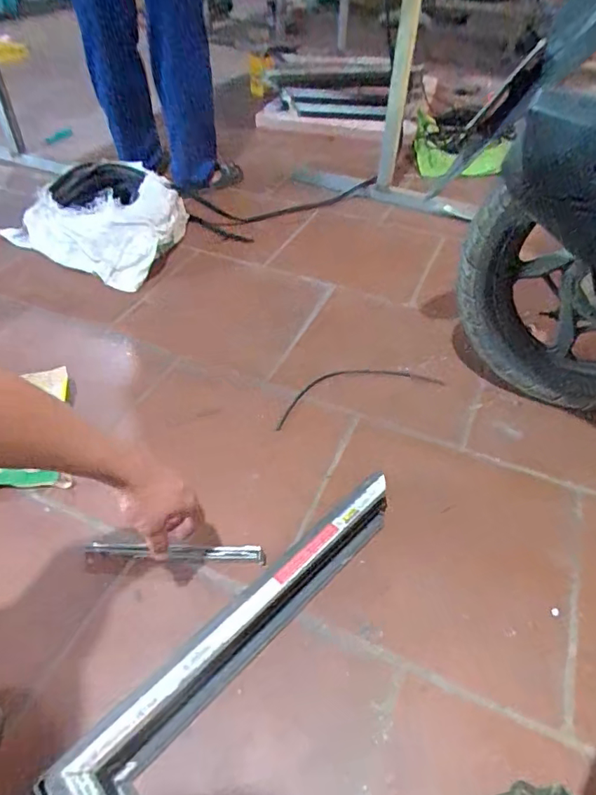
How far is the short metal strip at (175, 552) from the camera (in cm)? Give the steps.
Edge pixels: (86, 546), (264, 555)
Physical size ≈ 25.9 cm
Size in the image = √((264 − 86)² + (555 − 546)²) = 178 px
Focal length ≈ 510 px
Distance from the camera = focal length × physical size ÷ size in the image = 510 × 25.9 ÷ 178 = 74.2 cm
